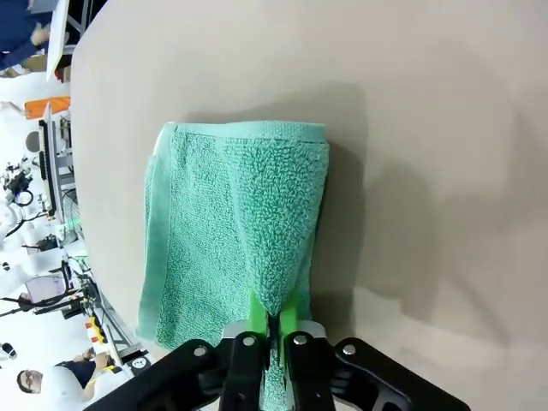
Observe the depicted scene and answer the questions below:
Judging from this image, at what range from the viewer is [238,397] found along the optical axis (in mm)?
76

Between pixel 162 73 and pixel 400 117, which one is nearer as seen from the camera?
pixel 400 117

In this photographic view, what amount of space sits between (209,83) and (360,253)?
0.498 feet

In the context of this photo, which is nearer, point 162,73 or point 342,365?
point 342,365

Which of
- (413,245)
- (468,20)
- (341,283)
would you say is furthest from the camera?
(341,283)

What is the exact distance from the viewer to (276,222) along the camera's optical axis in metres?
0.13

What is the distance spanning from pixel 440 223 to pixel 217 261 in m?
0.12

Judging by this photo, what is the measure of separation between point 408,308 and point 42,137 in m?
1.73

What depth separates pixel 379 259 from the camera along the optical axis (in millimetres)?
140

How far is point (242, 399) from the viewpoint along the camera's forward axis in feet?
0.25

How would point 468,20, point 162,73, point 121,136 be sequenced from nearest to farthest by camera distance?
point 468,20
point 162,73
point 121,136

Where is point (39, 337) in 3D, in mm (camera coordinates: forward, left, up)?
(2594, 2706, -1435)

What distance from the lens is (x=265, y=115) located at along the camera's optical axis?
0.17 meters

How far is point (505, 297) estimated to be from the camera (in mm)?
99

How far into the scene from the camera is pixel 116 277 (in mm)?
517

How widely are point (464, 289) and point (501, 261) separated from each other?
0.82 inches

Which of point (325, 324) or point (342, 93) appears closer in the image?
point (342, 93)

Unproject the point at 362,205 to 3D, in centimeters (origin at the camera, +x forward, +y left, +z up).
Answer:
(14.1, -4.0, 0.3)

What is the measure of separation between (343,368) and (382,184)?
80 mm

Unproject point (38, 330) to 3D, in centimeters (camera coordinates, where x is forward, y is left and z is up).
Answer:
(261.7, 271.9, -135.9)

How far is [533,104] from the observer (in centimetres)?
7.9

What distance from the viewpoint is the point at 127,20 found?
0.30 m

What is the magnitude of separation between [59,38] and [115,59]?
0.80 m
